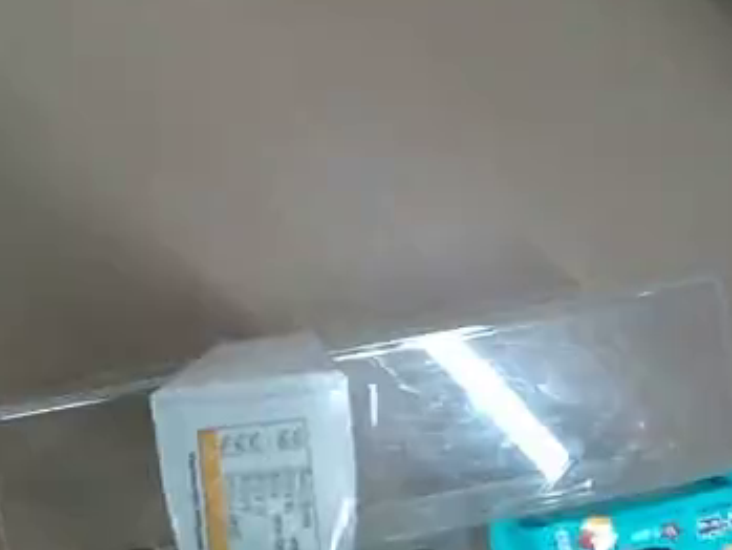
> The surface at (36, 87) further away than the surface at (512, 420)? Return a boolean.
True
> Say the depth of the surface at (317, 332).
45.2 centimetres
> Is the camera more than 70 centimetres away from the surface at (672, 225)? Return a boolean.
False
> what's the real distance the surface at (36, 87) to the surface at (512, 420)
30.9 centimetres
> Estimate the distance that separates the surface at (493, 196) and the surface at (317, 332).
12.5 centimetres
